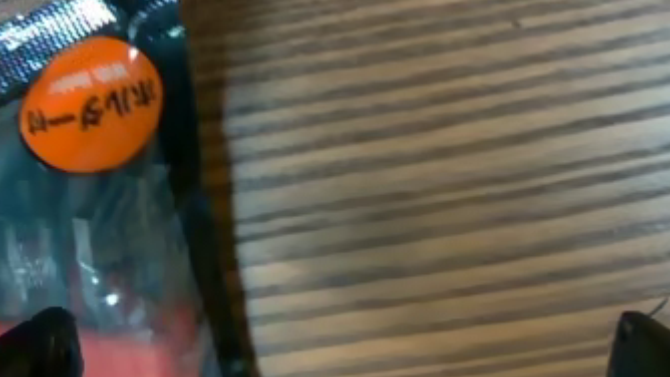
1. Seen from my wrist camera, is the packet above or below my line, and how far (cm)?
It's 1.7cm up.
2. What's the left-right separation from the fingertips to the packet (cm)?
About 5.1cm to the left, I think.
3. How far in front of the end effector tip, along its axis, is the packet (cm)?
1.1cm or so.
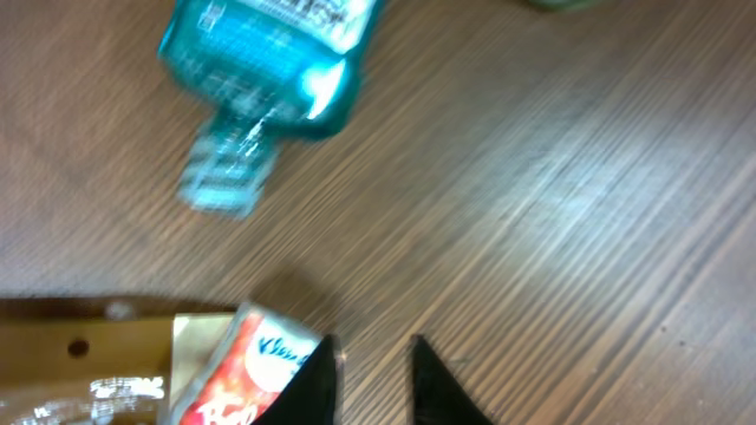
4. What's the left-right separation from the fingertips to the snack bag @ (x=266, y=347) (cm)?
About 5.4cm to the left, I think.
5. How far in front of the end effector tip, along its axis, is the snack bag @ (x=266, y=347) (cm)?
7.1cm or so.
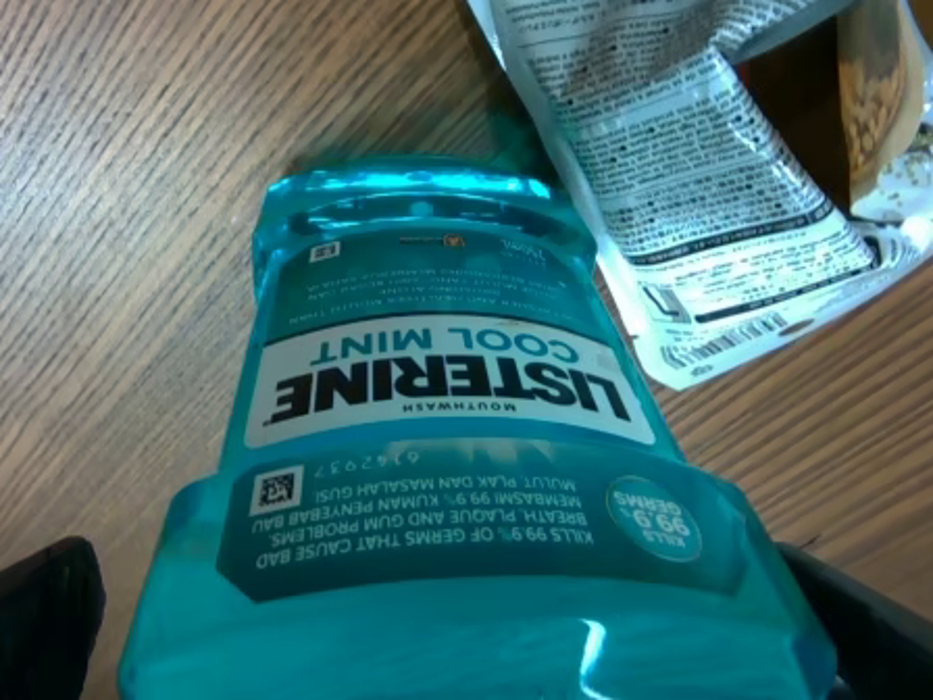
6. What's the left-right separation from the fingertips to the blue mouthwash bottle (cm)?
About 0.3cm to the right, I think.
